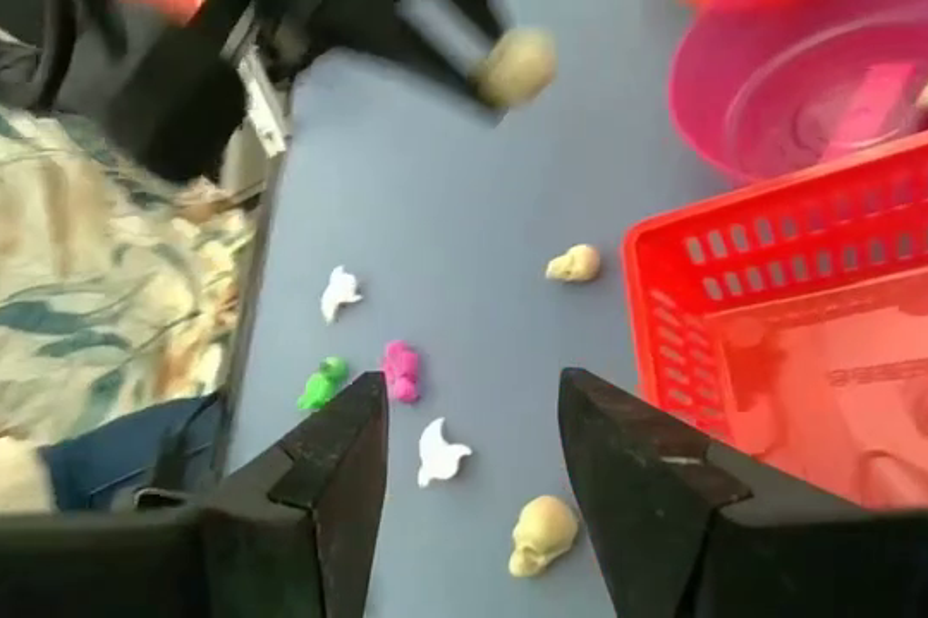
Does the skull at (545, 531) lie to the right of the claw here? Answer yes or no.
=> Yes.
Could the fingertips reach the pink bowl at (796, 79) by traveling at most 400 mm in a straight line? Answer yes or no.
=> Yes.
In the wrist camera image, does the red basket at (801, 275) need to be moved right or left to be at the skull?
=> left
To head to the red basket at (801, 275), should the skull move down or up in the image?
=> up
